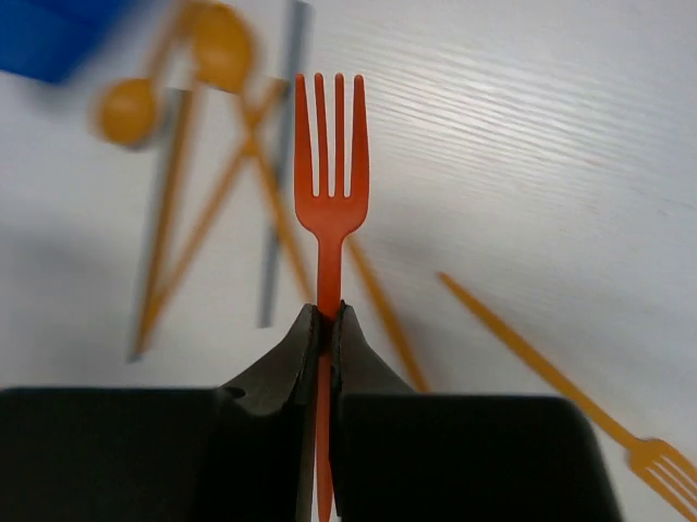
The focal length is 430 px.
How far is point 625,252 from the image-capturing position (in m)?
0.205

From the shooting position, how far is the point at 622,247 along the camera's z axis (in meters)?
0.205

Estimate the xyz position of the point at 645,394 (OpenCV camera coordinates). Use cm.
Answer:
(14.9, 6.4, 21.1)

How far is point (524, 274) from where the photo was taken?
0.220 meters

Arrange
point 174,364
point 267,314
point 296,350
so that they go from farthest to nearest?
point 174,364 → point 267,314 → point 296,350

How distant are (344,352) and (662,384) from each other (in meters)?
0.195

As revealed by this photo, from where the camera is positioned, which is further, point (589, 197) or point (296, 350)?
point (589, 197)

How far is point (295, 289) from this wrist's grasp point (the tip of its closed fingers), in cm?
11.2

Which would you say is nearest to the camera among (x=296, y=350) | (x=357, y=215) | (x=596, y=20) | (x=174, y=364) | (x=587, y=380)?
(x=296, y=350)

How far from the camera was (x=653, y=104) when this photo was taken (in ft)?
0.635

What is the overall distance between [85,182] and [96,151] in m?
0.023

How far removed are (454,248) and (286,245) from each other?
96mm

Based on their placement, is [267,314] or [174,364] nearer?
[267,314]

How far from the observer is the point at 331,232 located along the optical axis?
0.435 ft

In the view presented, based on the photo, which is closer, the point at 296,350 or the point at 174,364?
the point at 296,350

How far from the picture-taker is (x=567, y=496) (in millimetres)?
29

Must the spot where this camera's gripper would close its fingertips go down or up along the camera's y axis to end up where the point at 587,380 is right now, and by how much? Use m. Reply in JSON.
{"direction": "down", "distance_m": 0.042}

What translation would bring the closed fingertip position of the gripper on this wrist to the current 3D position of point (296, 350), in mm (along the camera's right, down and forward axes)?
(-6, 3, -50)

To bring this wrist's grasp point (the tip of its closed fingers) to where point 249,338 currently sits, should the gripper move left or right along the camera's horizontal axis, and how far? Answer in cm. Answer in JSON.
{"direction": "left", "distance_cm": 5.7}

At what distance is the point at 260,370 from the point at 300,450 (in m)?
0.027

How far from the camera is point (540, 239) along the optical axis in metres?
0.215

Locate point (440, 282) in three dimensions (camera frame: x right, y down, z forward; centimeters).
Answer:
(5.0, 0.8, 23.3)

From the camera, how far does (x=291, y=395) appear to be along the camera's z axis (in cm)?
7.3

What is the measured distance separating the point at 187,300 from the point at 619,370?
0.836 ft

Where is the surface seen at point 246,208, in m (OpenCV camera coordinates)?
(-0.062, -0.036, 0.260)

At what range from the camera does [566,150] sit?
0.206 metres
